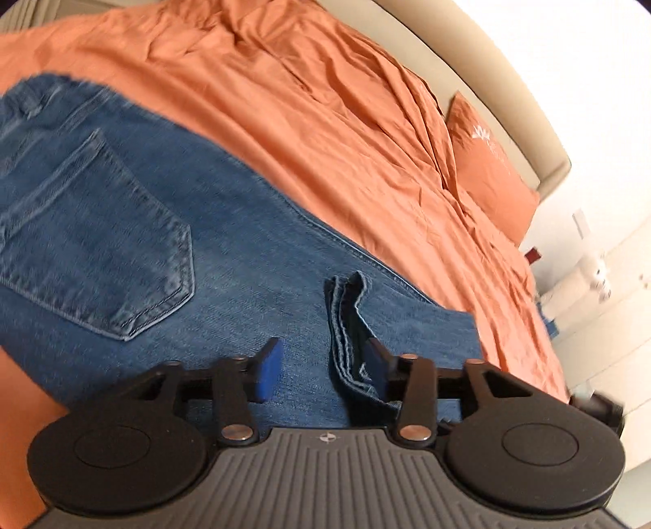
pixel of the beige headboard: (508, 81)
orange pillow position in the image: (488, 175)
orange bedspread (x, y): (326, 121)
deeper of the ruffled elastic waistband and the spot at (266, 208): No ruffled elastic waistband in view
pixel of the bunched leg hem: (346, 326)
